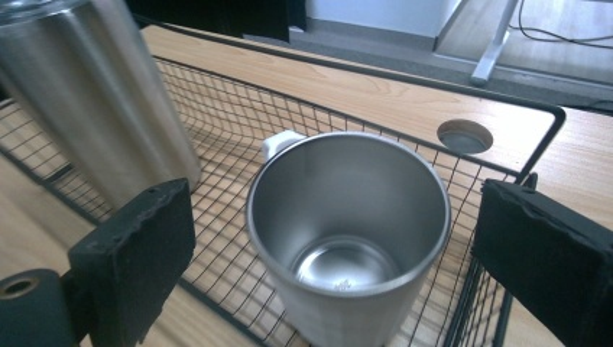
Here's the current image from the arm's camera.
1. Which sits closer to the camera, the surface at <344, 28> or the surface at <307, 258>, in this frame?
surface at <307, 258>
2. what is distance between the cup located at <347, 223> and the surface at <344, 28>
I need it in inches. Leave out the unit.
72.0
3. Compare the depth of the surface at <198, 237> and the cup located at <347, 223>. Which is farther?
surface at <198, 237>
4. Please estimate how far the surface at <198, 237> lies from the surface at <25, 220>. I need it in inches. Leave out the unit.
6.7
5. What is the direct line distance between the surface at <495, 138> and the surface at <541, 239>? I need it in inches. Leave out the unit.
10.4
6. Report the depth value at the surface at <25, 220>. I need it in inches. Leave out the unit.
11.0
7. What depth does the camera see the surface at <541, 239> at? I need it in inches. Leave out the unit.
2.7
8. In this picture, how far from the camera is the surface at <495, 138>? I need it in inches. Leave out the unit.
11.6
